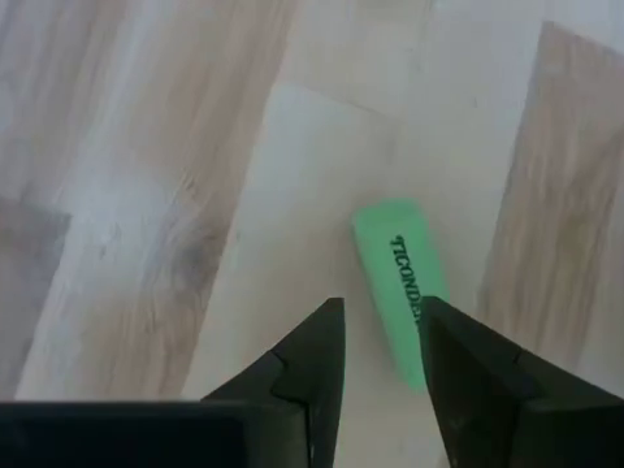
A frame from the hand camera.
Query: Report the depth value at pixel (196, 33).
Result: 5.2 inches
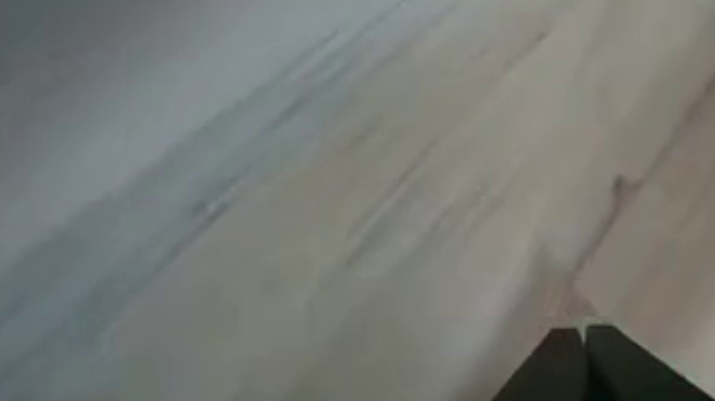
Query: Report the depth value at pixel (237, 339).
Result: 4.7 inches
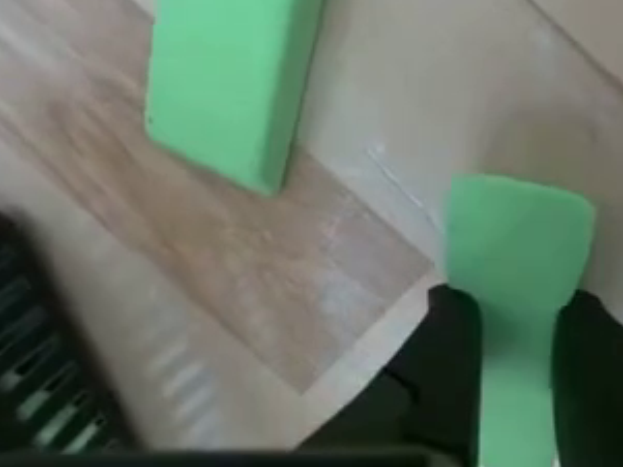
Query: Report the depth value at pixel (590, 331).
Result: 3.2 inches
